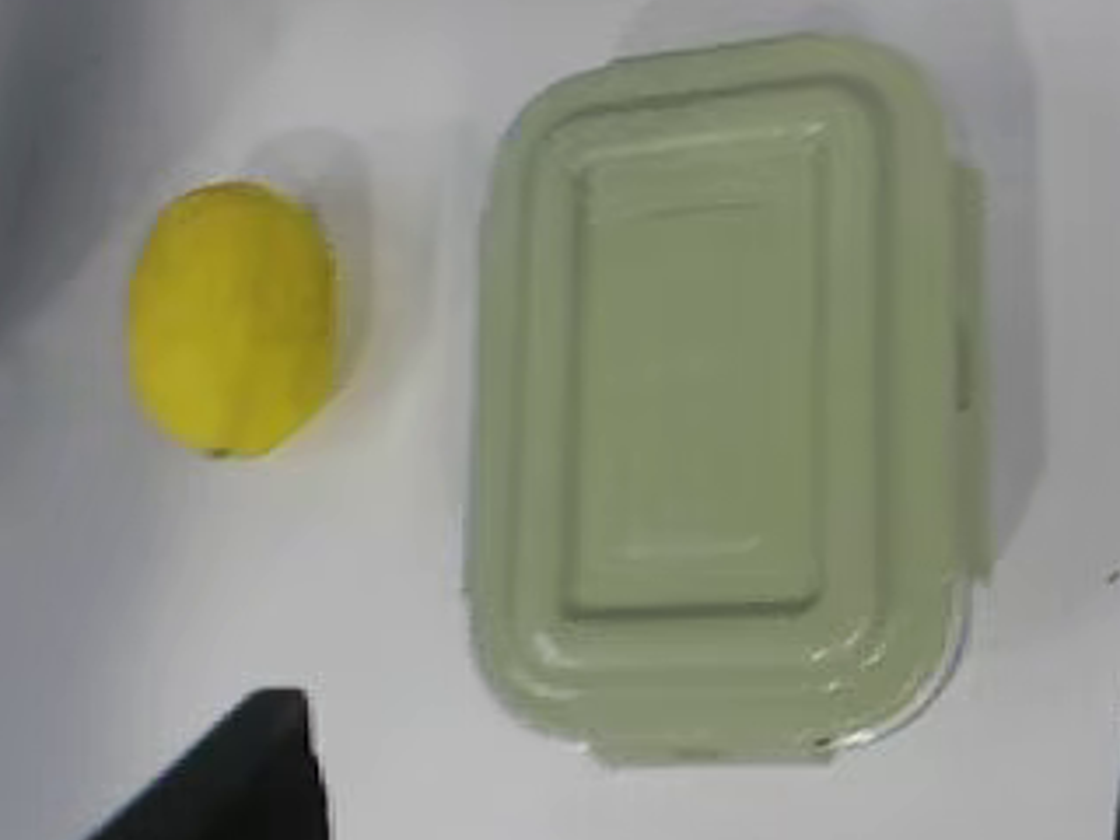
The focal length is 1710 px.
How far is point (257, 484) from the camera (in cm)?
43.4
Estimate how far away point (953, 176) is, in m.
0.345
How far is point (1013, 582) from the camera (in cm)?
37.4
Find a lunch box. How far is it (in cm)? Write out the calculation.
Position in the image: (719, 400)
Opposite edges: (728, 43), (728, 764)
Size in pixels = 764 − 43 = 721 px
True size ≈ 14.6 cm
Depth = focal length × true size ÷ size in pixels = 1710 × 14.6 ÷ 721 = 34.6 cm
